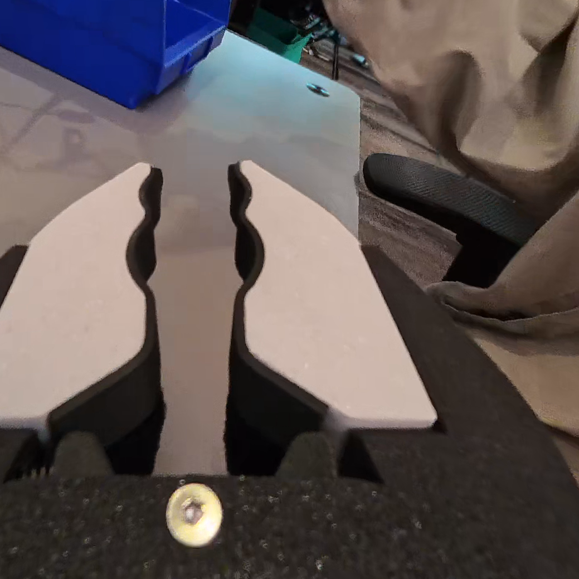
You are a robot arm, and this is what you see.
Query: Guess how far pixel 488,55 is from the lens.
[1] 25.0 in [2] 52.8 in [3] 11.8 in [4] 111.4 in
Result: 3
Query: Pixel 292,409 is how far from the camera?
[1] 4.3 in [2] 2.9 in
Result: 2
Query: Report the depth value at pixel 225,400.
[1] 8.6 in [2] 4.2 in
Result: 1
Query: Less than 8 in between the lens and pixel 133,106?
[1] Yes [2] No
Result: 2
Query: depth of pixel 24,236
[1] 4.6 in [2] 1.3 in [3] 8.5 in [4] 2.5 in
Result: 3
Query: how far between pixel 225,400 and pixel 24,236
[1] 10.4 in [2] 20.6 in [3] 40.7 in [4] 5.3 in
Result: 4
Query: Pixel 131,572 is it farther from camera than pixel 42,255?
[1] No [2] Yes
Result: 1
